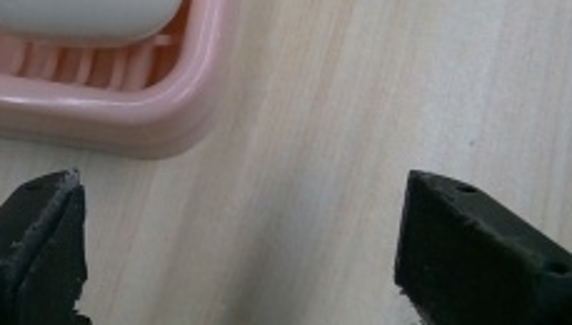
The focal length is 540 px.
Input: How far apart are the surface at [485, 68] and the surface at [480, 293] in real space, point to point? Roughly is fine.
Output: 96 mm
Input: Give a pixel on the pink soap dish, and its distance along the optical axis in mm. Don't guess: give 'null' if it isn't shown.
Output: [78, 101], 116 mm
